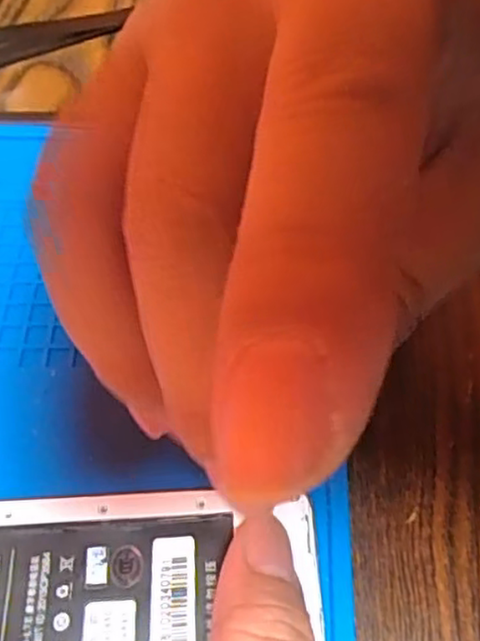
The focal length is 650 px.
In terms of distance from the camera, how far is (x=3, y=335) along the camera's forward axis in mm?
208

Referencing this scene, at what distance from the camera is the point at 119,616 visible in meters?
0.159

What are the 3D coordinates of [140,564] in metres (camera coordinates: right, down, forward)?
(-0.024, 0.063, 0.166)

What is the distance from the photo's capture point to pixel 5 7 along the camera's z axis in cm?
29.8

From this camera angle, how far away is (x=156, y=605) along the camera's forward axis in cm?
16.0

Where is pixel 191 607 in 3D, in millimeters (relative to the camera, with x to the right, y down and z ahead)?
(-11, 72, 160)

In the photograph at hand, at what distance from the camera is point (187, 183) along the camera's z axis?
3.89 inches

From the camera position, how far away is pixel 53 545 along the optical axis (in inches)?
6.65

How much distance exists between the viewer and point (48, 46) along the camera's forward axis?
282 mm

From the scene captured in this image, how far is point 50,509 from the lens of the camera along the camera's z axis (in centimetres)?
17.1

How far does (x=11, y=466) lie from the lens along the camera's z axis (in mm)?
185
